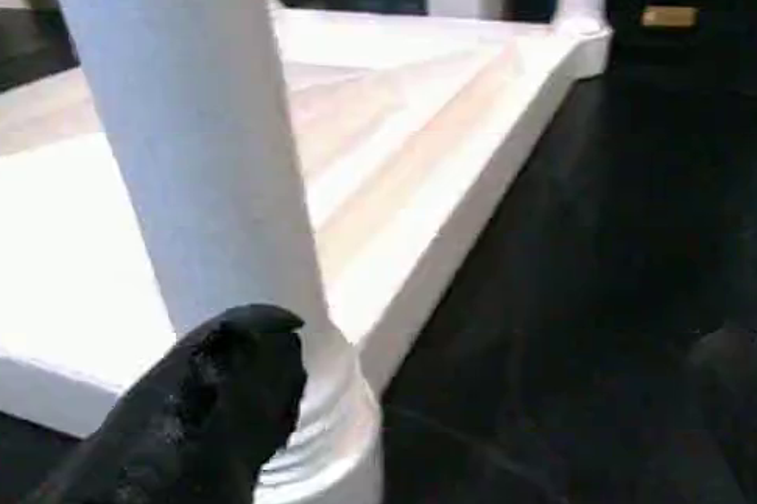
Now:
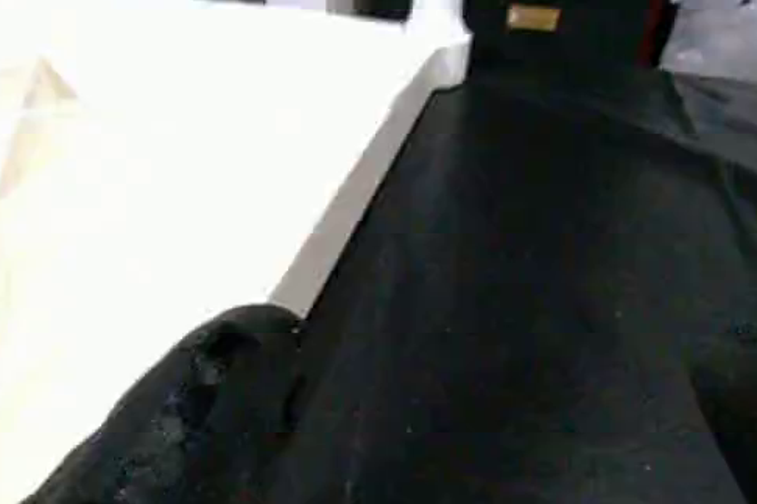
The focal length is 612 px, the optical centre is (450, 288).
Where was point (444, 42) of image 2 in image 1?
[586, 38]
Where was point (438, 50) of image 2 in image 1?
[580, 45]
